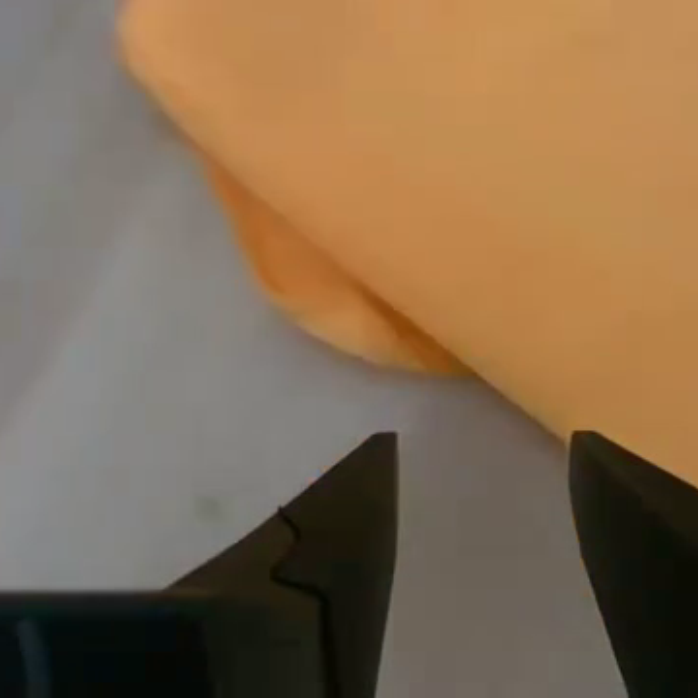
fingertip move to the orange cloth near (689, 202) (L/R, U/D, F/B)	Right by 0.059 m; up by 0.037 m; forward by 0.074 m.
